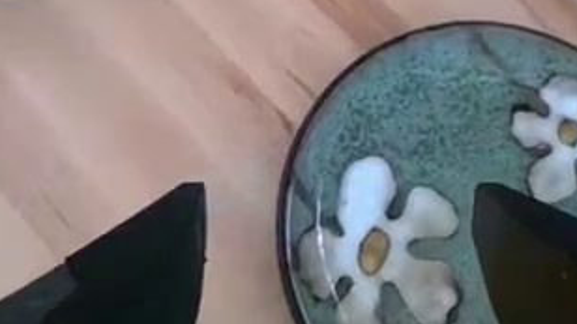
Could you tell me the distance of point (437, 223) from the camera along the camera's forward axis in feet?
0.991

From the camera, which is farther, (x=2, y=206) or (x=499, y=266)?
(x=2, y=206)

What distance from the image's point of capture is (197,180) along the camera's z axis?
0.307 metres

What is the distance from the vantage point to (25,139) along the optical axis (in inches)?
12.03

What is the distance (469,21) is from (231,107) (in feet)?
0.433

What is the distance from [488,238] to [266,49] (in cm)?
24.0

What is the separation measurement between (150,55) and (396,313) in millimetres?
180

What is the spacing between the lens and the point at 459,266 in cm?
29.8

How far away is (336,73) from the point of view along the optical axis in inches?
12.85

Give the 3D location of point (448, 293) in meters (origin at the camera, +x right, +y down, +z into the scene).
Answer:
(0.076, 0.062, 0.295)

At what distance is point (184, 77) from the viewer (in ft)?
1.048

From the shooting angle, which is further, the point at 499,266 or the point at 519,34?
the point at 519,34

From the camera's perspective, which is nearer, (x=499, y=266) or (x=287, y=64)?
(x=499, y=266)

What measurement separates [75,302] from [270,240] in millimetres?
240

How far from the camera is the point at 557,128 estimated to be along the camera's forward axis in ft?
1.038

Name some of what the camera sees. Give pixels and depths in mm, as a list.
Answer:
- dark floral plate [467, 126]: 314 mm

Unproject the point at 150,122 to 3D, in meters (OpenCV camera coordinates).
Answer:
(-0.071, -0.021, 0.312)

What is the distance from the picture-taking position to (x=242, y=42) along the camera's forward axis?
32.6cm
